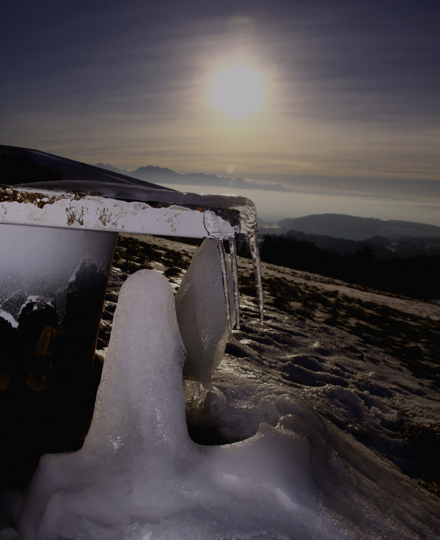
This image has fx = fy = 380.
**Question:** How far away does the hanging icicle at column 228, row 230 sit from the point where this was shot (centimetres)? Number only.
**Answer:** 49.5

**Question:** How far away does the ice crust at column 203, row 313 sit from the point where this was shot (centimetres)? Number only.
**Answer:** 70.9

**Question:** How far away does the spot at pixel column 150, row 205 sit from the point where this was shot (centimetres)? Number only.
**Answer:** 46.1

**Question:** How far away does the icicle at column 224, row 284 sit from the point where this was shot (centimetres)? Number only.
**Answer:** 58.4

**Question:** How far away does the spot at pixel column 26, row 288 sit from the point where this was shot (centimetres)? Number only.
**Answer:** 52.9

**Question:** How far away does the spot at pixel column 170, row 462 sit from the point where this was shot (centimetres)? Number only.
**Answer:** 50.2

